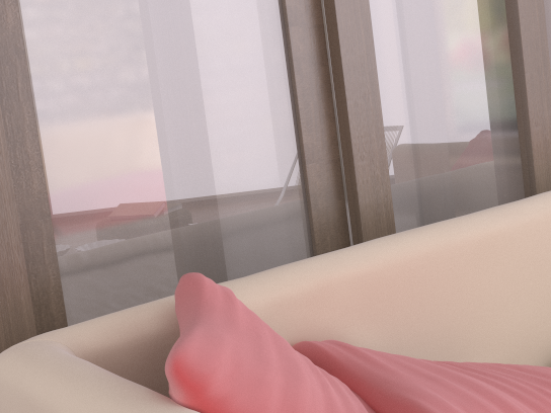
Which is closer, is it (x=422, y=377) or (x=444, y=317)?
(x=422, y=377)

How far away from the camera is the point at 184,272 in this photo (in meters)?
1.81

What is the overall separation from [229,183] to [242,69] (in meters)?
0.24

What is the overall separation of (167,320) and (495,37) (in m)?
1.28

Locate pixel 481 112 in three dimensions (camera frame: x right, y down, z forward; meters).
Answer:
(0.50, -0.23, 2.25)

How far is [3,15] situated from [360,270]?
0.78 m

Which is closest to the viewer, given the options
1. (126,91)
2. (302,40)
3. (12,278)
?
(12,278)

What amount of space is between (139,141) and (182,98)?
131 millimetres

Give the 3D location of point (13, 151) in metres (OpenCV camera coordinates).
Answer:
(-0.47, -0.10, 1.57)

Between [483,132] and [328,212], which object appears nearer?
[328,212]

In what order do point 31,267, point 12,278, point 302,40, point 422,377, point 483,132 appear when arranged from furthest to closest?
point 483,132 → point 302,40 → point 31,267 → point 12,278 → point 422,377

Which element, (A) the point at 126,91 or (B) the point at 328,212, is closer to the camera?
(A) the point at 126,91

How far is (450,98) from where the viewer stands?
7.16ft

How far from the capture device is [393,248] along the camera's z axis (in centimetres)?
169

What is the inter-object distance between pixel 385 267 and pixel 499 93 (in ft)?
2.72

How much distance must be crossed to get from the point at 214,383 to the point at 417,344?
0.81 meters

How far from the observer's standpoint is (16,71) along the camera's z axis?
1.57m

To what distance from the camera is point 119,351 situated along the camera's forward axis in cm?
134

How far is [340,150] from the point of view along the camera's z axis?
209cm

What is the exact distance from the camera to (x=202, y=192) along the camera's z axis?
71.9 inches

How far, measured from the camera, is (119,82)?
67.1 inches

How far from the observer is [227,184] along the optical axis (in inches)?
73.3

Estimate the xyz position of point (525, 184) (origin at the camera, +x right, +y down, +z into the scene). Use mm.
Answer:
(624, -56, 2313)
